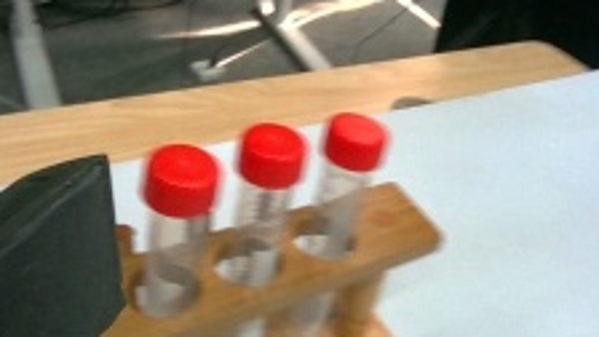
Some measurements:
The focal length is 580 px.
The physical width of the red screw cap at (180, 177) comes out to 2 centimetres.
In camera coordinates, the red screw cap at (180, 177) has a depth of 15 centimetres.
